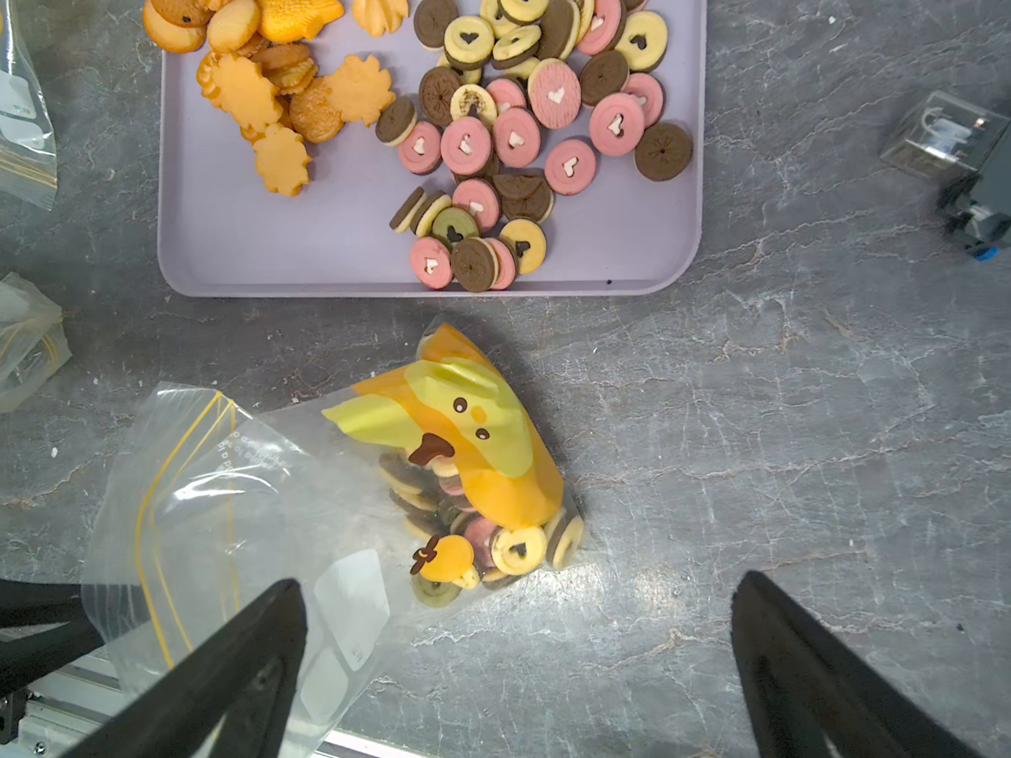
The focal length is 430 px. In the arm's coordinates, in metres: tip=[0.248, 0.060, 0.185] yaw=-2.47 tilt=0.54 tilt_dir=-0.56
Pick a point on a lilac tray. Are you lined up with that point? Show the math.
Lilac tray: pixel (244, 242)
Where the gripper would land: (569, 470)
Offset right in the picture ~ -0.241 m
Offset up in the picture ~ 0.148 m
Picture right, in the arm's axes = (cos(yaw), sin(yaw)) = (cos(-2.47), sin(-2.47)) = (-0.783, -0.622)
Picture up, in the arm's axes = (-sin(yaw), cos(yaw)) = (0.622, -0.783)
Move = offset right * picture right + offset up * picture up = -0.241 * (-0.783, -0.622) + 0.148 * (0.622, -0.783) = (0.281, 0.034) m
Target = tip + move = (0.248, 0.060) + (0.281, 0.034) = (0.529, 0.094) m
Distance to move = sqrt(0.281**2 + 0.034**2) = 0.283 m
Lined up (within 0.02 m)? 0.283 >= 0.02, so no
